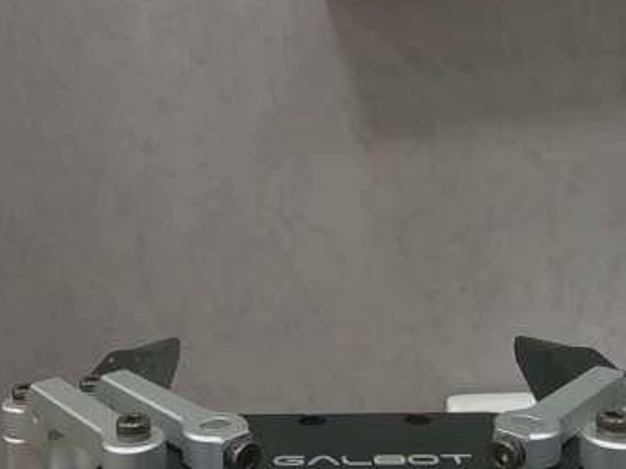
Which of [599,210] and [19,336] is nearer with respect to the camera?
[599,210]

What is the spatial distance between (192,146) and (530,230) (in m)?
0.304

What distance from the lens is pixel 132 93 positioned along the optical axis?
25.20 inches

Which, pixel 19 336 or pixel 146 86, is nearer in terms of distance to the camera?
pixel 146 86

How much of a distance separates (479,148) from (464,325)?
15.9cm

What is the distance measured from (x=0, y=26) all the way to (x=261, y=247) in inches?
12.37

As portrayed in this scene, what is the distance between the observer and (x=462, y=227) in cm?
62.2

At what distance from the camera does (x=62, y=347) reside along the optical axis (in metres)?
0.717

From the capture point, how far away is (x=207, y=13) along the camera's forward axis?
61.1 centimetres

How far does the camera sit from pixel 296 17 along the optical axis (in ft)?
1.966

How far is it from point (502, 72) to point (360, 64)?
4.63 inches

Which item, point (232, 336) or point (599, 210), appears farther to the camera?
point (232, 336)

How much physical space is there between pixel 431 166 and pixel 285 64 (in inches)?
6.02

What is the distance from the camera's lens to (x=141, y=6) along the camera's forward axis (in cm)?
61.9

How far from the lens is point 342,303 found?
0.658m

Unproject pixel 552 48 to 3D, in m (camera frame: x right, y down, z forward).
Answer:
(0.195, -0.151, 0.573)

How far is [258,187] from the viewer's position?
2.106 feet

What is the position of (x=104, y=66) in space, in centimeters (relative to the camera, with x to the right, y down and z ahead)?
(-18.7, -15.1, 63.8)

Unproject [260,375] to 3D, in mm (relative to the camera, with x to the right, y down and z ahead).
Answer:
(-49, 132, 690)

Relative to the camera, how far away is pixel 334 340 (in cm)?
66.8

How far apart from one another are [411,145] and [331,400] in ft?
0.830
